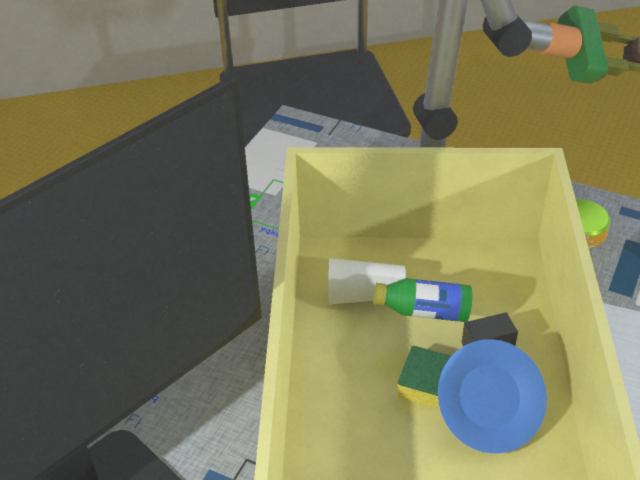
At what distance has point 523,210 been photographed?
1.388 meters

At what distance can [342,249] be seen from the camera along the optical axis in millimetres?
1418

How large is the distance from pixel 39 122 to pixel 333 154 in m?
2.082

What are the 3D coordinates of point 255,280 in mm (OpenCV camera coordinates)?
(-77, 48, 1084)

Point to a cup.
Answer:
(359,279)

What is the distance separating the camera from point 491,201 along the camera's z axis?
1.378 m

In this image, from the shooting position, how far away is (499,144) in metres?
2.989

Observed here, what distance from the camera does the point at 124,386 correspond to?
3.277ft

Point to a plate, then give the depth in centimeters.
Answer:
(492, 396), 115.9 centimeters

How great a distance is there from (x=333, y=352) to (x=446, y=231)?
29.2 centimetres

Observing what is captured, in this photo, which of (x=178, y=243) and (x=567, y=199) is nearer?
(x=178, y=243)

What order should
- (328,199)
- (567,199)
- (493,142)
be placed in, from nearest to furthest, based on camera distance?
(567,199), (328,199), (493,142)

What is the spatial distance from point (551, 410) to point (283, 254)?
0.404 meters

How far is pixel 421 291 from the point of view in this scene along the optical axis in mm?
1216

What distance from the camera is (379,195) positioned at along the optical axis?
4.519ft

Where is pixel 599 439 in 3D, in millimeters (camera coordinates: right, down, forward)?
(325, 232, 1060)

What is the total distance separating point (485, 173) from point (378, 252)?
20.5 cm

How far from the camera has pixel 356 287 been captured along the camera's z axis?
1.291 meters

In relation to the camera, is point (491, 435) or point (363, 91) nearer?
point (491, 435)
